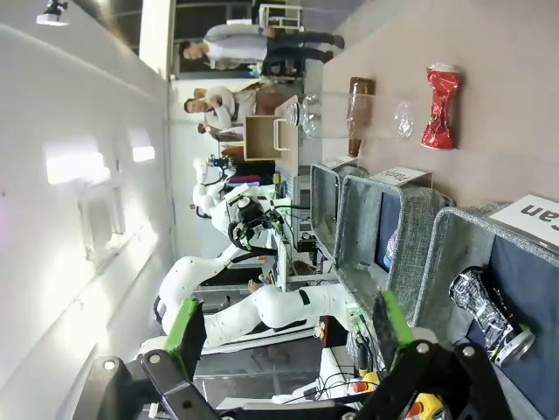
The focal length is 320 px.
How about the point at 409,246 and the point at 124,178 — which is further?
the point at 124,178

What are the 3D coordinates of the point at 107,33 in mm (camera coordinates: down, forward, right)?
(-2163, 2921, -2041)

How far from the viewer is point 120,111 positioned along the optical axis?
11.378 feet

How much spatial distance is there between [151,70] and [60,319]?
163.60 inches

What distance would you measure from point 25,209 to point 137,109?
2729 mm

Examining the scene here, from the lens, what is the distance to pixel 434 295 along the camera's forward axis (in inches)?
15.19

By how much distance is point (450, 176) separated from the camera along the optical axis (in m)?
0.435

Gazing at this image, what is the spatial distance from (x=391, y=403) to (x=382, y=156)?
25.69 inches

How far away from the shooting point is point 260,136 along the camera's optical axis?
8.893 ft

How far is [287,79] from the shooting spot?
484.8 cm

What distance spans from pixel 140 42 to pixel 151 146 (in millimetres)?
2025

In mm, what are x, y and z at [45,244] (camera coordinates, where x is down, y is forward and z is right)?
(214, 1936, -1777)

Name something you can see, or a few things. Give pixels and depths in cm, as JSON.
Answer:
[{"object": "grey basket", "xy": [434, 253], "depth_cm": 36.0}, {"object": "shiny red crushed can", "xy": [439, 106], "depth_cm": 39.0}]

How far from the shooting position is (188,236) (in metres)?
5.691

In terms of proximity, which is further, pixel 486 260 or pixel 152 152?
pixel 152 152

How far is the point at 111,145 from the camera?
3.203m

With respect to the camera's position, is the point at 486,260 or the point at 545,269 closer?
the point at 545,269

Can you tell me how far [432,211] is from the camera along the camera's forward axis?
0.423 meters
